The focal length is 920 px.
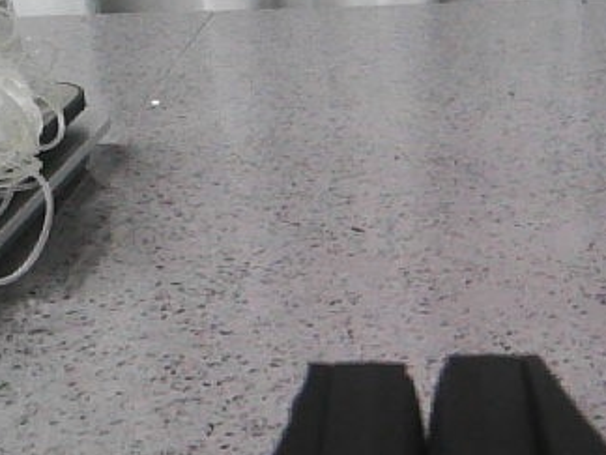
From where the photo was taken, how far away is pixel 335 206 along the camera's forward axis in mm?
381

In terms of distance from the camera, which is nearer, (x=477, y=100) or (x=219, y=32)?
(x=477, y=100)

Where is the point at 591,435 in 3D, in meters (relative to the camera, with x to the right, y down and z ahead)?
(0.028, 0.020, 0.087)

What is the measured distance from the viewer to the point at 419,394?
0.872 feet

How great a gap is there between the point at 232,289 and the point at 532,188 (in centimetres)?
13.7

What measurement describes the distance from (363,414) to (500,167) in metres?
0.322

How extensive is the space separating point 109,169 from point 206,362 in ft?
0.560

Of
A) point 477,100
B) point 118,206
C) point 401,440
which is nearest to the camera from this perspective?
point 401,440

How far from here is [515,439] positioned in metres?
0.091

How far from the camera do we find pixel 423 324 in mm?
299

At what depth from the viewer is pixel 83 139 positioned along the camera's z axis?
16.28 inches

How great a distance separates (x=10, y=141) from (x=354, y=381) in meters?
0.261

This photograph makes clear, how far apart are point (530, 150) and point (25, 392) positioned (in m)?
0.242

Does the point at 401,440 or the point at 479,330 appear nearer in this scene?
the point at 401,440

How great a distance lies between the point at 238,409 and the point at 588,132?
24.3 cm

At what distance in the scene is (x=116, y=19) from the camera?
2.264ft

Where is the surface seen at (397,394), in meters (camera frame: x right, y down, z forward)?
(0.010, 0.018, 0.098)

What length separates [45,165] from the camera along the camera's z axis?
38.8cm

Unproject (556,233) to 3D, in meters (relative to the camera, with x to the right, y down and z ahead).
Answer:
(0.097, 0.002, 0.345)

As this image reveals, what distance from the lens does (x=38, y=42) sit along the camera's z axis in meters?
0.645

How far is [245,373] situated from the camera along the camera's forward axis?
11.25 inches

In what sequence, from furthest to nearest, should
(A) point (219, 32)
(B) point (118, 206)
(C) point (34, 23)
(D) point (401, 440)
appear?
(C) point (34, 23), (A) point (219, 32), (B) point (118, 206), (D) point (401, 440)
